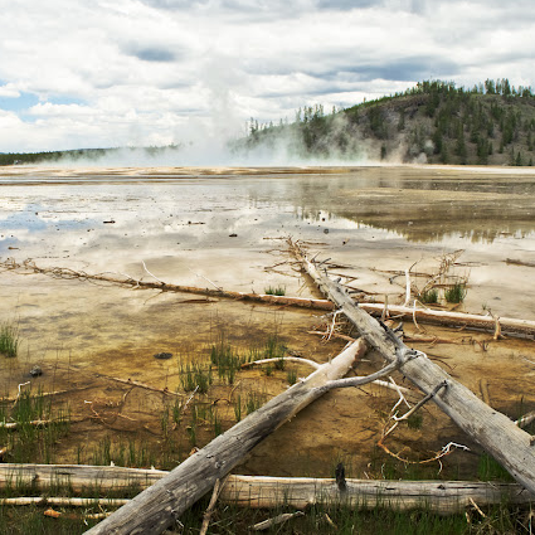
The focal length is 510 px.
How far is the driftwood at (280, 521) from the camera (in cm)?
308.2
